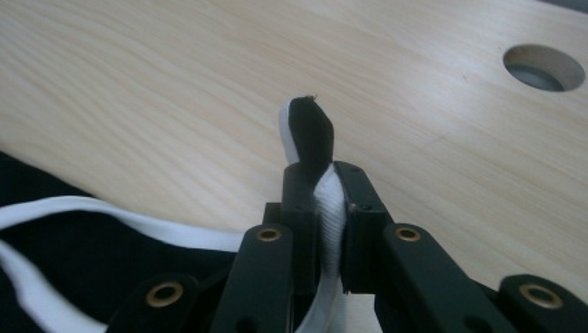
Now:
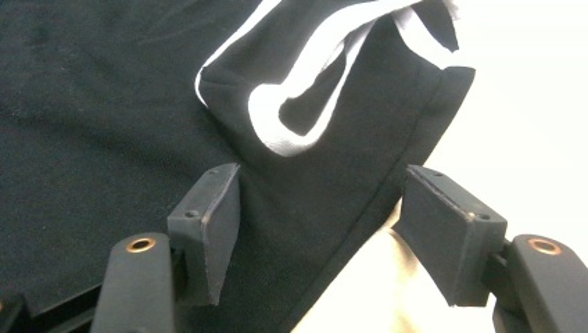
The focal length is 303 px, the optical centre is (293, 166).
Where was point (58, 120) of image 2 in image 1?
out of view
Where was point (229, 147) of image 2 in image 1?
out of view
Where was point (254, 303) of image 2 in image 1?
out of view
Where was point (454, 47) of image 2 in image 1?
out of view
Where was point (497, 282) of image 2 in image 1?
on the gripper
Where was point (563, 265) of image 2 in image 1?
on the gripper
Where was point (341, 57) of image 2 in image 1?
out of view
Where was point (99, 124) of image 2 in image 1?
out of view
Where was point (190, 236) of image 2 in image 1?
moved
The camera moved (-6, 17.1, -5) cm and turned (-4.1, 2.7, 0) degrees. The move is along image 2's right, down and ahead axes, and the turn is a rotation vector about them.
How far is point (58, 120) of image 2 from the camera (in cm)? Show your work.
Same point in image 1: out of view, so can't triangulate
Depth by eye ≈ 12.7 cm
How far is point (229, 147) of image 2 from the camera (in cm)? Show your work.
Same point in image 1: out of view, so can't triangulate
Depth by eye ≈ 12.1 cm
